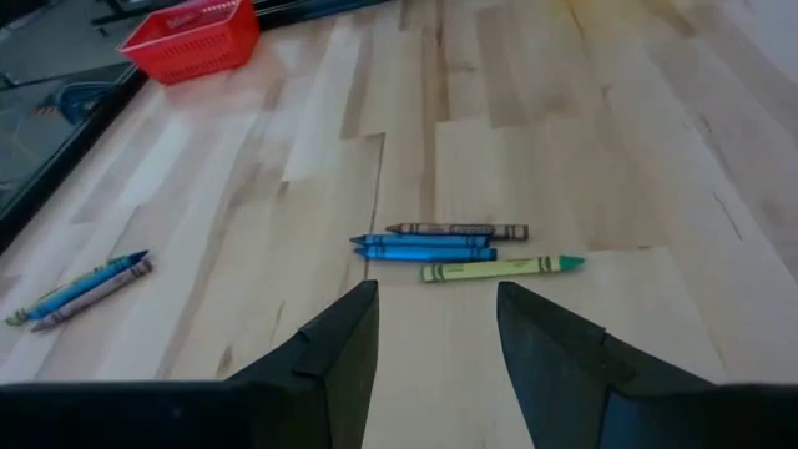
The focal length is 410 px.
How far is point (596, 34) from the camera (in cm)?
36.6
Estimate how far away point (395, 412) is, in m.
0.200
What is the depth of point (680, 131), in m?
0.270
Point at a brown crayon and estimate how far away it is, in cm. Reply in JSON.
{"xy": [496, 231], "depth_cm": 24.7}
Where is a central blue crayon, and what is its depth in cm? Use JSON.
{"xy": [383, 253], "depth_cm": 25.7}
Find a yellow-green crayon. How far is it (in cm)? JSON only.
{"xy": [550, 263], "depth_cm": 22.7}
